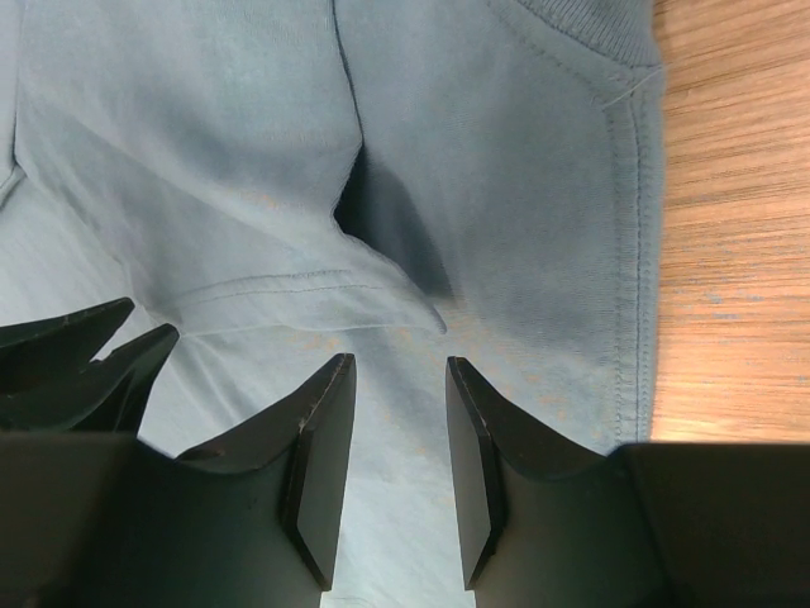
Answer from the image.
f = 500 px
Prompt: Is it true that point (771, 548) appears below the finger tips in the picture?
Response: yes

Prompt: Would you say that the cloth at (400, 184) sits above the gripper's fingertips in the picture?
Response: yes

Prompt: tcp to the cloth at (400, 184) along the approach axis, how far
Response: 0.049 m

